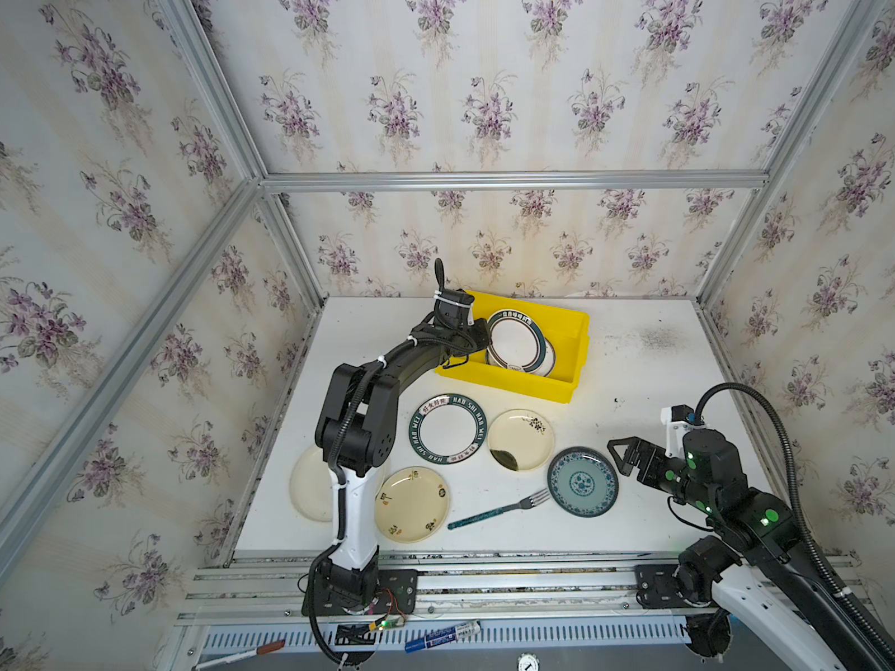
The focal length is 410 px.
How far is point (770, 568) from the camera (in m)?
0.506
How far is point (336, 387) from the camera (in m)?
0.561
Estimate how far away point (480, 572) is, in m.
0.771
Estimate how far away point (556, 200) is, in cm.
107.9
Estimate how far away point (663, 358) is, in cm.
111.9
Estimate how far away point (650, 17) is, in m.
0.789
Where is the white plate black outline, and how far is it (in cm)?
(546, 367), 103.7 cm
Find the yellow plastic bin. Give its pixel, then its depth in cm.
(569, 329), 111.6 cm
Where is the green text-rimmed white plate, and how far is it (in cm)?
(446, 429), 96.1 cm
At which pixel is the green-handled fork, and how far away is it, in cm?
(528, 501), 84.6 cm
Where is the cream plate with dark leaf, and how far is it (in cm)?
(519, 439), 92.7 cm
